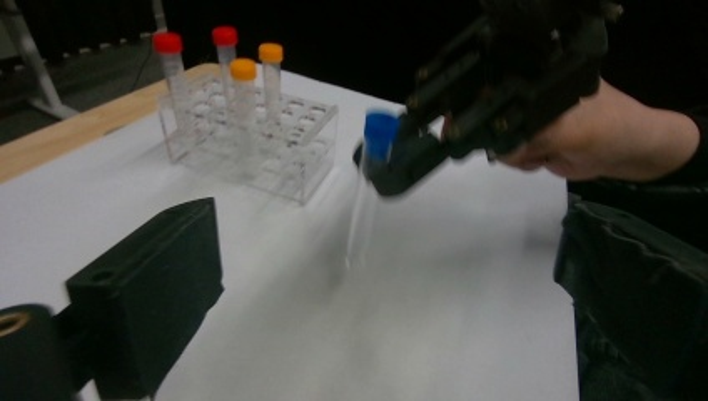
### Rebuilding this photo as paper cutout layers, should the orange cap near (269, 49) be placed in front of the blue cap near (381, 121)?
no

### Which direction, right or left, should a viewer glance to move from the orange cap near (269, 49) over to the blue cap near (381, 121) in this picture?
right

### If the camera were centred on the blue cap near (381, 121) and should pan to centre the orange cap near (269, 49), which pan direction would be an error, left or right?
right

